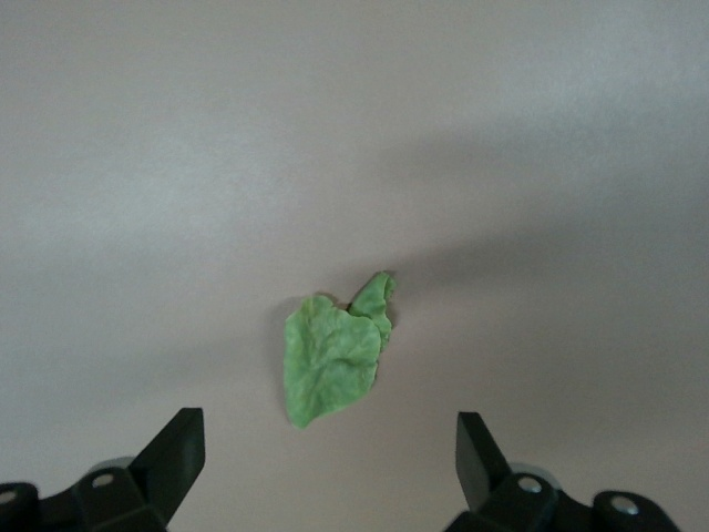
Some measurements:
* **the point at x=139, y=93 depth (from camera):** 12.0 inches
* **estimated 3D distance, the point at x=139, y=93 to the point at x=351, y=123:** 6.1 inches
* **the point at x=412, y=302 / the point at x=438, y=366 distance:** 2.4 inches
